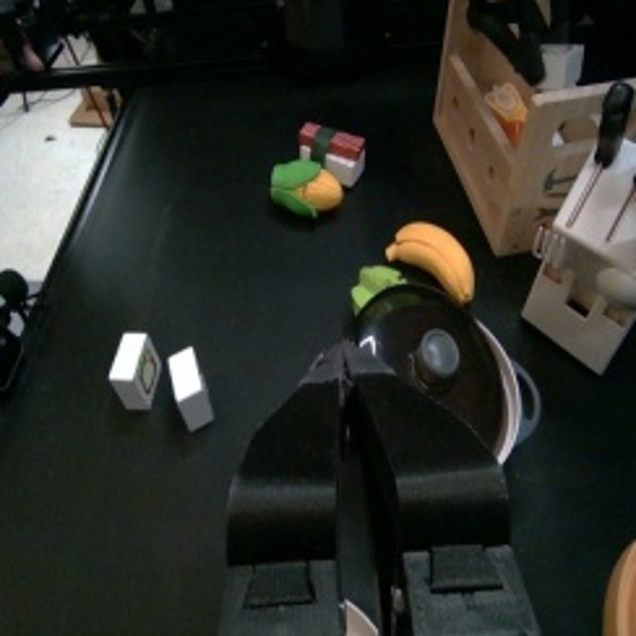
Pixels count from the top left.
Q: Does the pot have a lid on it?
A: Yes, a dark lid with a round knob is resting on the pot.
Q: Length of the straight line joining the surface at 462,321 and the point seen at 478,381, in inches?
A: 1.6 inches
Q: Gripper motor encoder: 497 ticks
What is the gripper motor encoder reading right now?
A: The gripper motor encoder reads 497 ticks.
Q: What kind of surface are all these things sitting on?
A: They are sitting on a dark, black tabletop.
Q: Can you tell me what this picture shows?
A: A black gripper reaches over a dark table holding a lidded pot, toy food such as corn and bananas, two small white blocks, a wooden crate and a holder with utensils.
